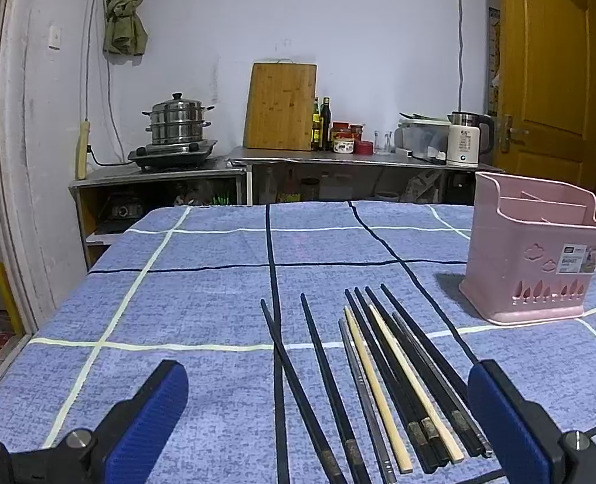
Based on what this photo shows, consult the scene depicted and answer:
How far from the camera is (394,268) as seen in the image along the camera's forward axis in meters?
0.436

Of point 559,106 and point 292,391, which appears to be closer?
point 292,391

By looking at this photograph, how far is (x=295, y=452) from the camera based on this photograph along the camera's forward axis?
0.626ft

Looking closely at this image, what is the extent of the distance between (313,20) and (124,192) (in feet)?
3.961

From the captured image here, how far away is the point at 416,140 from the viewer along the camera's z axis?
1.606m

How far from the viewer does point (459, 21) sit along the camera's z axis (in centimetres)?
156.9

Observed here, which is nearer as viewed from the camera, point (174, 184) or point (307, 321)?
point (307, 321)

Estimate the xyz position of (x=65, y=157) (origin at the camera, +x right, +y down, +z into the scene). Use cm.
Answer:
(-91.1, -33.8, 116.9)

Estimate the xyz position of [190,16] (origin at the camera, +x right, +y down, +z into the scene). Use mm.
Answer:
(-553, -1125, 1492)

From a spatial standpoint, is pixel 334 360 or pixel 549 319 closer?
pixel 334 360

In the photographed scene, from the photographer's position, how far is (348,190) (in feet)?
5.698

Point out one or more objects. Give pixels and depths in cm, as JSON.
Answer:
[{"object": "chopsticks", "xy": [372, 379], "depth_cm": 25.0}, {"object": "desk", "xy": [190, 304], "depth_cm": 35.3}]

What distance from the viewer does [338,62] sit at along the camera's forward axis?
1.637 meters

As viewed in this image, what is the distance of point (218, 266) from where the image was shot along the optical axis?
437mm

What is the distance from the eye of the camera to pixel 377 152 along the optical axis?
169.2cm

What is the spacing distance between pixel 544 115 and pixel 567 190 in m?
1.510

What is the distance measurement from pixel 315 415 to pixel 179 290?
0.220 metres

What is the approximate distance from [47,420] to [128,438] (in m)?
0.204
